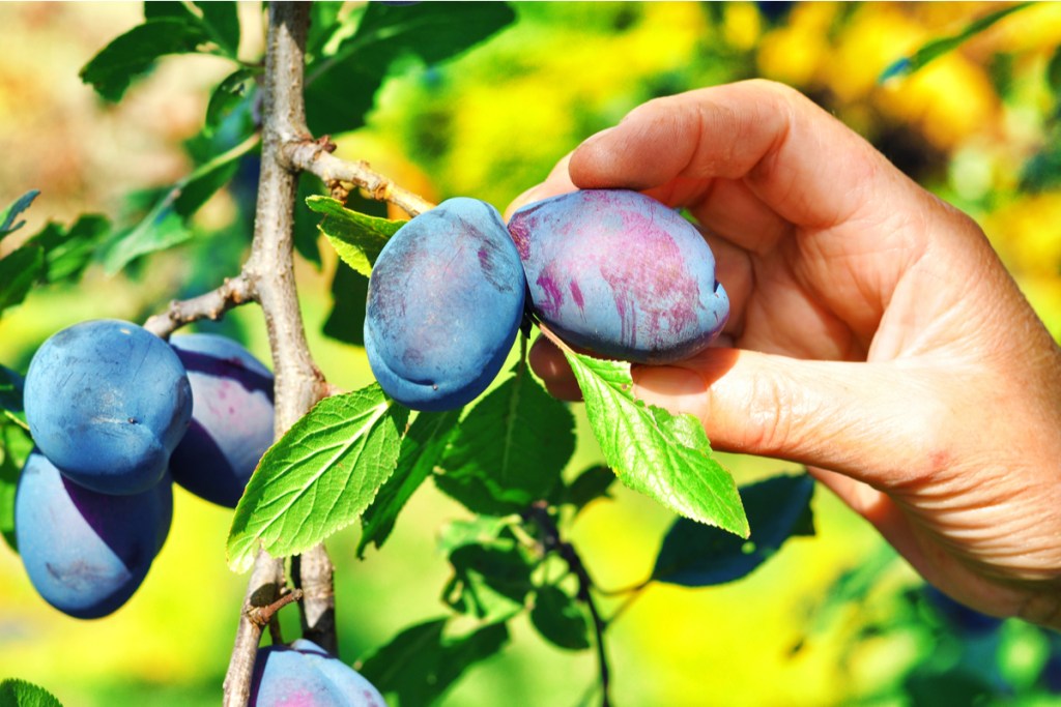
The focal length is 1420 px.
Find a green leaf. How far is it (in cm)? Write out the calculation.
Position in the image: (317, 475)
Opposite edges: (230, 564), (392, 401)
Apparent size = √((392 - 230)² + (564 - 401)²) = 230 px
True size ≈ 4.5 cm
Distance from the camera = focal length · true size / apparent size = 1420 · 4.5 / 230 = 27.8 cm
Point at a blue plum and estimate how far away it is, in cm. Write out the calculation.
Position in the image: (621, 274)
Opposite edges: (513, 217), (720, 329)
Apparent size = √((720 - 513)² + (329 - 217)²) = 235 px
True size ≈ 4.7 cm
Distance from the camera = focal length · true size / apparent size = 1420 · 4.7 / 235 = 28.4 cm
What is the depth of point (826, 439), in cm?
33.0
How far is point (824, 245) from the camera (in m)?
0.395
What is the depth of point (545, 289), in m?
0.282
